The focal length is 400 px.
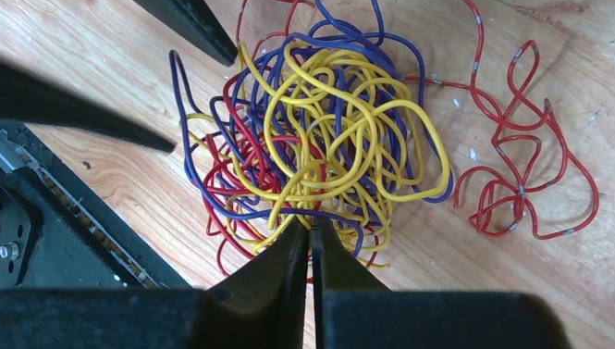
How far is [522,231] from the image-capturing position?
0.474 ft

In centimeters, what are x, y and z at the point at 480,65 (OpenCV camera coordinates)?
(6.6, -4.1, 14.6)

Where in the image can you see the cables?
(320, 145)

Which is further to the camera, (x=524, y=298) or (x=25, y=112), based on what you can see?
(x=25, y=112)

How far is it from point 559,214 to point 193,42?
0.146m

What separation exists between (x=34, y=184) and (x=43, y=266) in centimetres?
6.3

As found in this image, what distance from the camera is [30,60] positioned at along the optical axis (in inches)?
11.67

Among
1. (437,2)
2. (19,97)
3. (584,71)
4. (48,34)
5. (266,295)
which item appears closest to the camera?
(266,295)

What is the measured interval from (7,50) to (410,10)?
0.310 m

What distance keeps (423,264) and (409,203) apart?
0.087 ft

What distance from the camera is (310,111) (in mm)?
144

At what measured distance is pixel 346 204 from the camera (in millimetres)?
158

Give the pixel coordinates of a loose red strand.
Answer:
(524, 164)

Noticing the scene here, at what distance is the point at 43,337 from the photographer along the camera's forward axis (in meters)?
0.032

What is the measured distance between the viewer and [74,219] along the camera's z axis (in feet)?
0.994

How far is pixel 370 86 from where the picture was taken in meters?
0.143

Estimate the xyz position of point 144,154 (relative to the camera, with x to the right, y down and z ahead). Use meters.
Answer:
(-0.098, -0.012, 0.245)

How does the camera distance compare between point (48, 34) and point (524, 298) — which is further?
point (48, 34)

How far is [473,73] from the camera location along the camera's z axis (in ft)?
0.482
